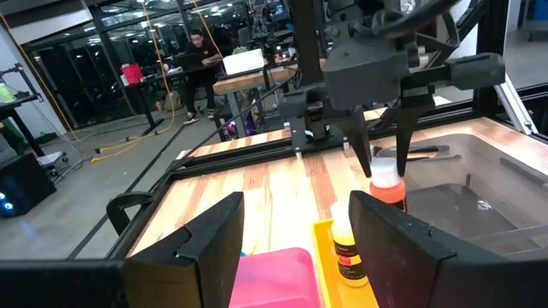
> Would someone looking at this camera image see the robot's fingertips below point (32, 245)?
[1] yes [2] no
[2] no
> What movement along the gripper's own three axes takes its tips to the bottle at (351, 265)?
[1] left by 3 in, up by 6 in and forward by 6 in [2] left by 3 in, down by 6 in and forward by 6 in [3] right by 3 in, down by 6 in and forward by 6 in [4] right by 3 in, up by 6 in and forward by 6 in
[3] right by 3 in, down by 6 in and forward by 6 in
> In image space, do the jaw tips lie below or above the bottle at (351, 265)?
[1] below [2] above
[2] above
